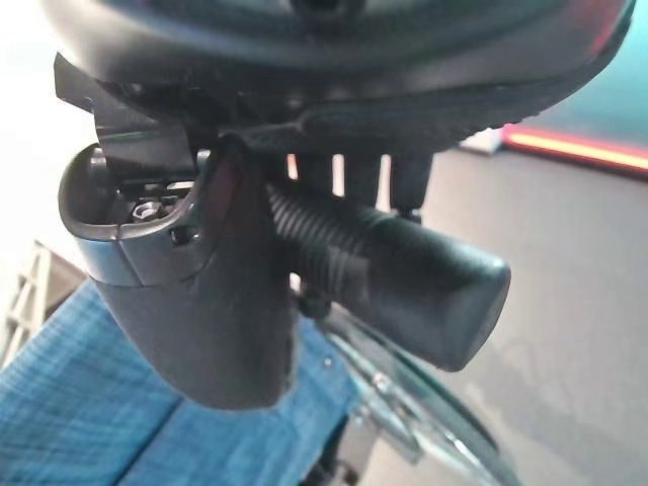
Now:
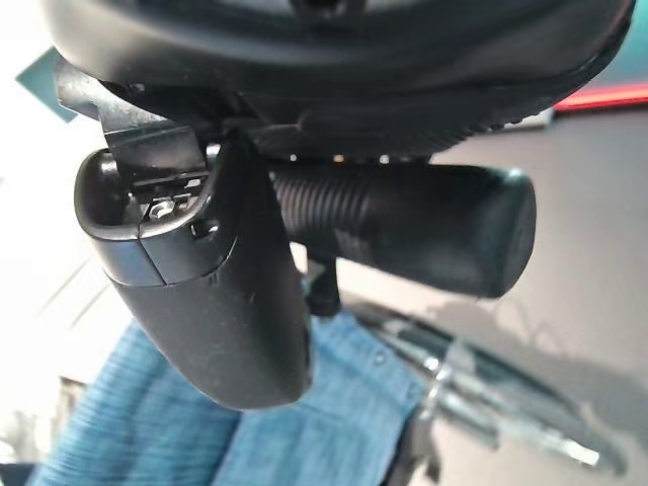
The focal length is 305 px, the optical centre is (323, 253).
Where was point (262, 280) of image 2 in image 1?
on the gripper
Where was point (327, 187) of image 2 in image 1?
moved
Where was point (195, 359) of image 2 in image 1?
moved
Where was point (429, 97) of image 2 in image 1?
on the gripper
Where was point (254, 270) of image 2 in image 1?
on the gripper
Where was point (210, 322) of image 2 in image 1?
moved
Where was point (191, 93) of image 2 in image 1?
on the gripper
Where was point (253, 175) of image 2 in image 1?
on the gripper
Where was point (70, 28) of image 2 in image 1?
on the gripper
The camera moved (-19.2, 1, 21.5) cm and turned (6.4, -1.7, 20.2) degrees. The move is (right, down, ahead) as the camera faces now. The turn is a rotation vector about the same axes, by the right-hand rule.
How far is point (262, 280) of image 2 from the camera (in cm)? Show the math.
Same point in image 1: it moves with the camera, so can't triangulate
Estimated depth ~ 7.8 cm
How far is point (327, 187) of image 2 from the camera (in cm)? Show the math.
Same point in image 1: it moved, so can't triangulate
Estimated depth ~ 11.1 cm
